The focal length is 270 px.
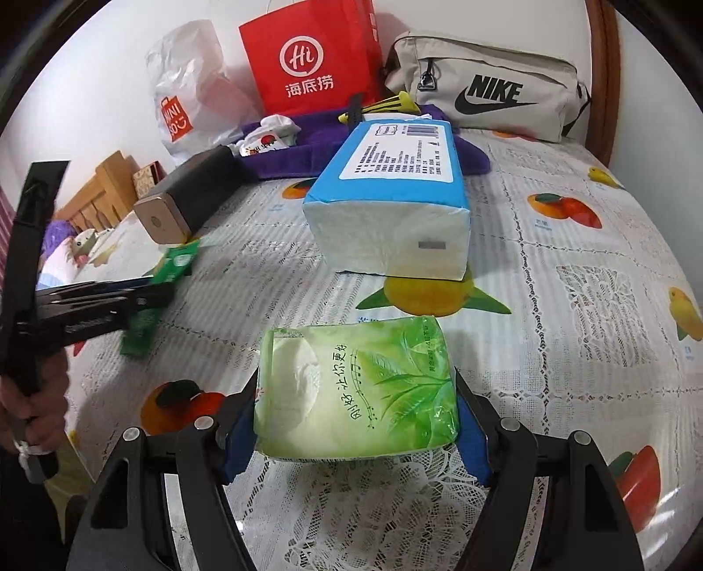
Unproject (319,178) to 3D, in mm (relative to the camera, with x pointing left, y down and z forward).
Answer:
(23, -72, 150)

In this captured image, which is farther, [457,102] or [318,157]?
[457,102]

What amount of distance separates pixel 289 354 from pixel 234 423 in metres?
0.035

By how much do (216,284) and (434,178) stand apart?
171 millimetres

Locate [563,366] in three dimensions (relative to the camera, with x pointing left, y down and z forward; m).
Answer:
(-0.107, 0.035, 0.107)

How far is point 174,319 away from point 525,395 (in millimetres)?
234

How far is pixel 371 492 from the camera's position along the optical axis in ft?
0.294

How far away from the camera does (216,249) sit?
8.77 inches

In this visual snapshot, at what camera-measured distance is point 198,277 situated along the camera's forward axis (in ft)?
0.659

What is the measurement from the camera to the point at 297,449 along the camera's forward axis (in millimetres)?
81

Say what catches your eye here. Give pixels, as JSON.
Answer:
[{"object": "fruit-print lace cloth", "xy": [592, 307]}]

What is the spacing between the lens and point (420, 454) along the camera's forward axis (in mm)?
97

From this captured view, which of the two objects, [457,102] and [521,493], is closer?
[521,493]

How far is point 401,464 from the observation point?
96mm

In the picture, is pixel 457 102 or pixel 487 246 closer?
pixel 487 246

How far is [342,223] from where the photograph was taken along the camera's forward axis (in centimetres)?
14.1

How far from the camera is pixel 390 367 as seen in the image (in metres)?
0.098

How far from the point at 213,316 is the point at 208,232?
12.9 cm
